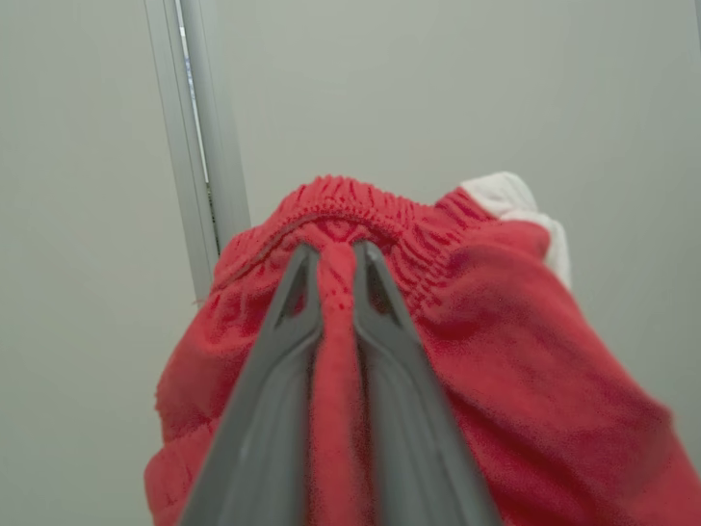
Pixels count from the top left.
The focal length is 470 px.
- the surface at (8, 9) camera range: 14.5 inches.
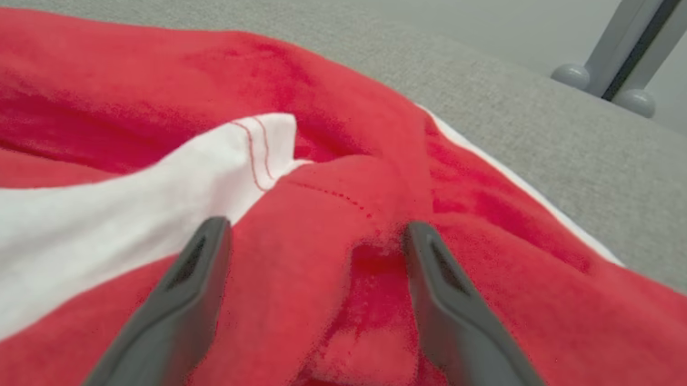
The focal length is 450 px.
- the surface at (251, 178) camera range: 5.1 inches.
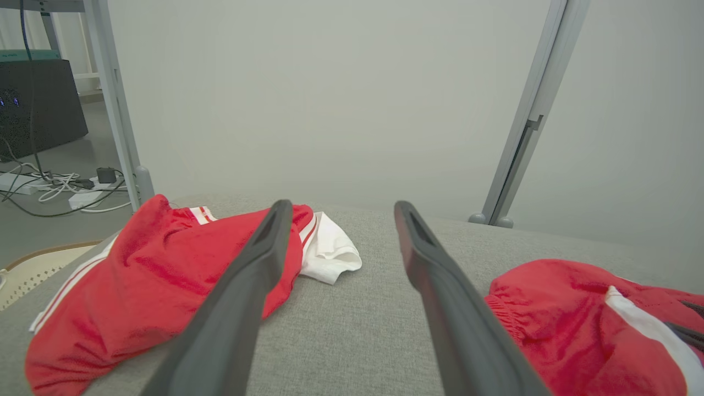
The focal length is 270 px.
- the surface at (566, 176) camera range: 24.8 inches.
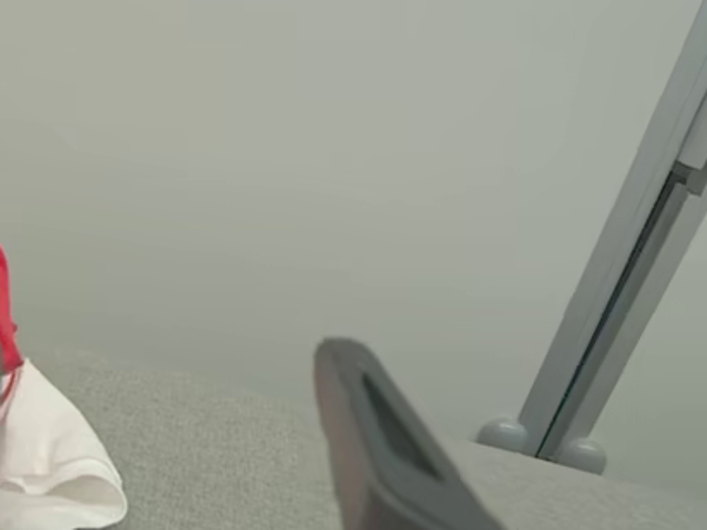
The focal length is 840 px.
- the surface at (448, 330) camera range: 29.3 inches.
